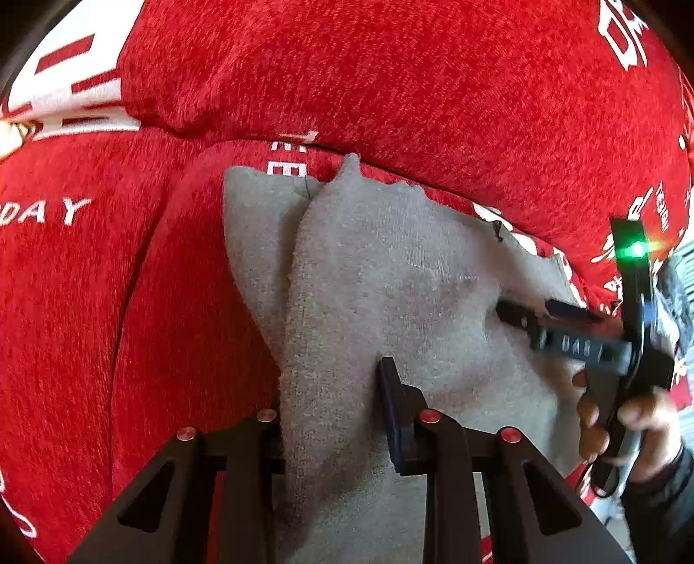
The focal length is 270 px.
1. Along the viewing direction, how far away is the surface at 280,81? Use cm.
Looks like 14.4cm.
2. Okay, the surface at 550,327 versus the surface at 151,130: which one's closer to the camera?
The surface at 550,327 is nearer the lens.
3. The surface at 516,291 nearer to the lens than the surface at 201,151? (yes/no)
No
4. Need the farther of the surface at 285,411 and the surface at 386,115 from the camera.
The surface at 386,115 is further.
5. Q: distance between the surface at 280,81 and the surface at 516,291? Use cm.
About 28.0cm apart.
